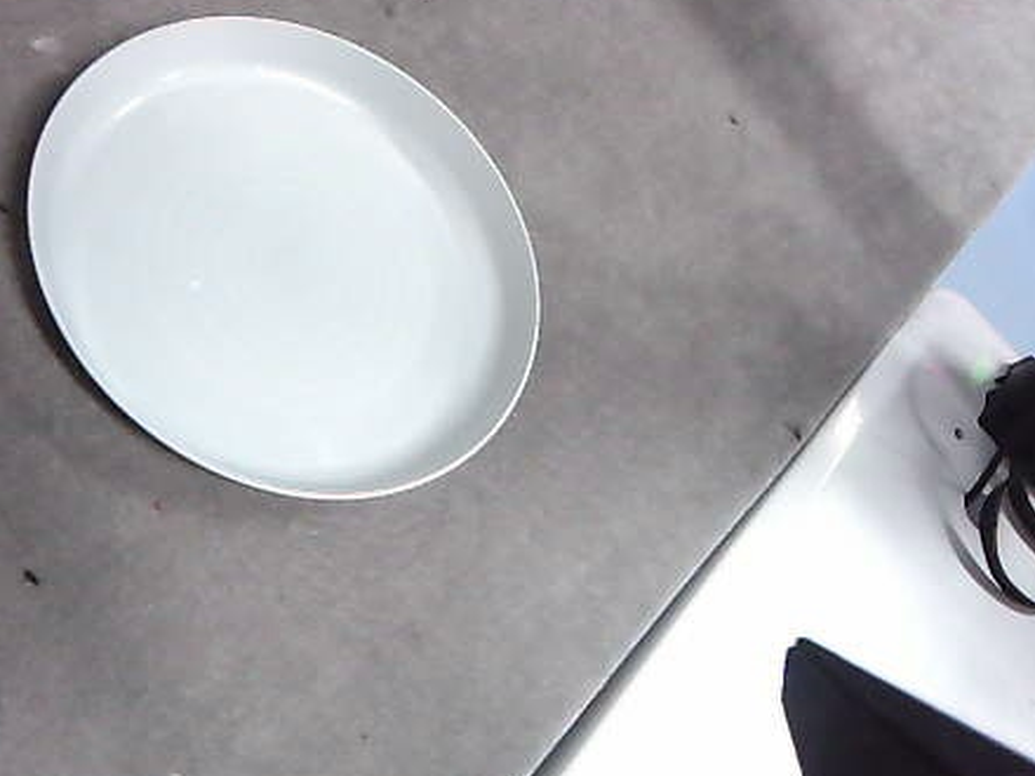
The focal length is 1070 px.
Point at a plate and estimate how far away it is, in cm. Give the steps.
Location: (283, 250)
Edges: (91, 65), (475, 449)
Size in pixels = sqrt((475 - 91)**2 + (449 - 65)**2) = 543 px
Actual size ~ 18.7 cm
Depth = focal length * actual size / size in pixels = 1070 * 18.7 / 543 = 36.8 cm
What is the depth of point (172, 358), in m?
0.353
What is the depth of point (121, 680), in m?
0.315
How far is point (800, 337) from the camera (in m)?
0.490
